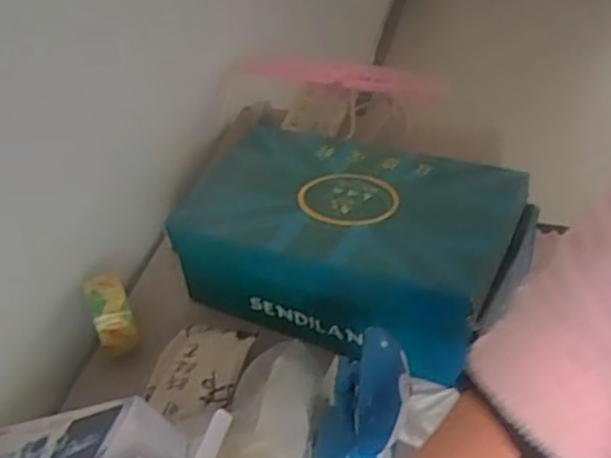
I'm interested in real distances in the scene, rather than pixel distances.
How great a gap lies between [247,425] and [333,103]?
0.577 meters

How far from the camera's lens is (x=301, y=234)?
70.1cm

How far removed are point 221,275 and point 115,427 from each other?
25.9 centimetres

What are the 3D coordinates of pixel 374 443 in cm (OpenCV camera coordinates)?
(5.1, 15.6, 50.9)

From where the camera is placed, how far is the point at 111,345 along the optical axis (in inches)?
28.31

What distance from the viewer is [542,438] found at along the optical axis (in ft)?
1.179

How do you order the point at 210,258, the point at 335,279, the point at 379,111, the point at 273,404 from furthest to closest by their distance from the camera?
the point at 379,111 → the point at 210,258 → the point at 335,279 → the point at 273,404

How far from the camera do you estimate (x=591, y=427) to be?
1.168 ft

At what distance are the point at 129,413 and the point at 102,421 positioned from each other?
22 mm

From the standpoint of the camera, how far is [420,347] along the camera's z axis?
695 mm

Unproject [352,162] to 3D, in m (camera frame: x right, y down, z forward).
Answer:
(0.053, -0.074, 0.784)

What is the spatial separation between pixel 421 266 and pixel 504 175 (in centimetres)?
13.8

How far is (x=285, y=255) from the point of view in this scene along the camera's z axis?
2.259 ft

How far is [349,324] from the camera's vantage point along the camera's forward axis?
702 millimetres

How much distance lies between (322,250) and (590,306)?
353 mm

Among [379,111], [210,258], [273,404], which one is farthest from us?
[379,111]

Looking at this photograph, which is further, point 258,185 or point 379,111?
point 379,111

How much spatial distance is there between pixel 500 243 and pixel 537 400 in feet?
1.129

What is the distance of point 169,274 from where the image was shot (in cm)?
84.1

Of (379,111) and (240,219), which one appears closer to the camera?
(240,219)

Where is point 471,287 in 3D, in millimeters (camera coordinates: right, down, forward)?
(163, 57, 678)

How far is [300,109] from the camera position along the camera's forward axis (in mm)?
1035

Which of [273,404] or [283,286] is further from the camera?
[283,286]
